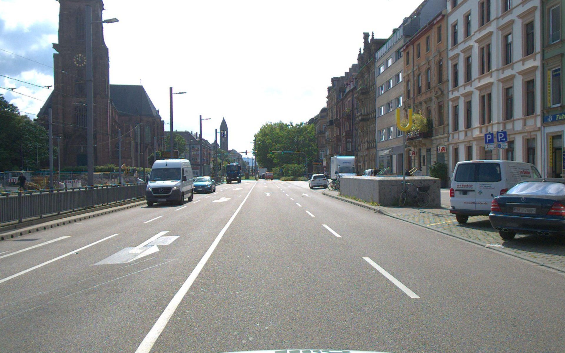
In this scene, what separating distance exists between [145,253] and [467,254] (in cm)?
652

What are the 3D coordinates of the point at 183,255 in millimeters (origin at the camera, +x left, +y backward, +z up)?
(2042, -9365, -1544)

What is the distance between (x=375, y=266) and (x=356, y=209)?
14.0 meters

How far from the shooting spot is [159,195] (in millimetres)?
27210

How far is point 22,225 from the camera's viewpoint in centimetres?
1500

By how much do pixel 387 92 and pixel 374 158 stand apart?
35.3 feet

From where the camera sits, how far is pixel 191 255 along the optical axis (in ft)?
30.6

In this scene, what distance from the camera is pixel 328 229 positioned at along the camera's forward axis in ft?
45.4

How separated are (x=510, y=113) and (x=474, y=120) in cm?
505

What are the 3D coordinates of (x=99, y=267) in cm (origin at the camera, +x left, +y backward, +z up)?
(340, -858, -162)

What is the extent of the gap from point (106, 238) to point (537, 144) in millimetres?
26121

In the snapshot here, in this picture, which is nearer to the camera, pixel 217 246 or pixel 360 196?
pixel 217 246

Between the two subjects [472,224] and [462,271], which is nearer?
[462,271]

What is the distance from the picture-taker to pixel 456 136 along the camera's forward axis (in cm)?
4108

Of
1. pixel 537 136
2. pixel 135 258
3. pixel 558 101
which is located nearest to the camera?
pixel 135 258

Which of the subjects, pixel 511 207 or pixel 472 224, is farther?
pixel 472 224

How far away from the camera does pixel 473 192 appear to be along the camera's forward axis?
49.4 feet

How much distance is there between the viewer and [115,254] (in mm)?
9906

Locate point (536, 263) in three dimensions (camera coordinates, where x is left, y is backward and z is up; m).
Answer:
(-4.53, -8.62, -1.55)

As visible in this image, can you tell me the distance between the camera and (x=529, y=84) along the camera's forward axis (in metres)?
29.8

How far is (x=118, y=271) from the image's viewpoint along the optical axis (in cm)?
784

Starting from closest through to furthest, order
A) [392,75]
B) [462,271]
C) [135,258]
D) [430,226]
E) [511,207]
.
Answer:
[462,271] < [135,258] < [511,207] < [430,226] < [392,75]

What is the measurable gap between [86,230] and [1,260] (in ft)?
18.1
